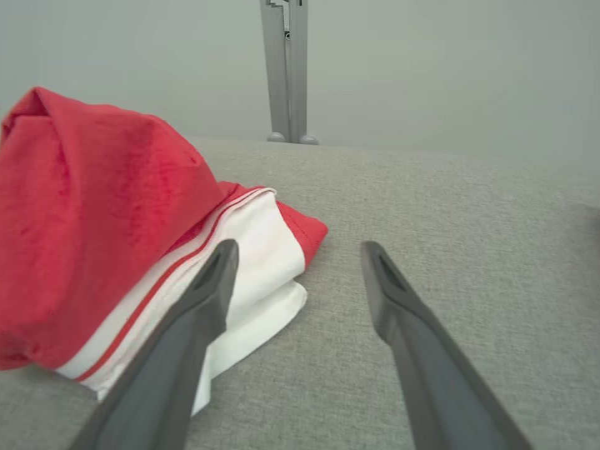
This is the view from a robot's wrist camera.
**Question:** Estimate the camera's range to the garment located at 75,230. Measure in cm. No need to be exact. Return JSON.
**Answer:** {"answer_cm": 13}

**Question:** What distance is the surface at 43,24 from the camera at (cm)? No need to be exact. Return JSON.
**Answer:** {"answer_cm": 57}

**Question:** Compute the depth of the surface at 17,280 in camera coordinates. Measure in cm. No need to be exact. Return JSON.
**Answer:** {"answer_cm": 11}

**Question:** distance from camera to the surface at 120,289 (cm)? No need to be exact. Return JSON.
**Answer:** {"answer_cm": 14}

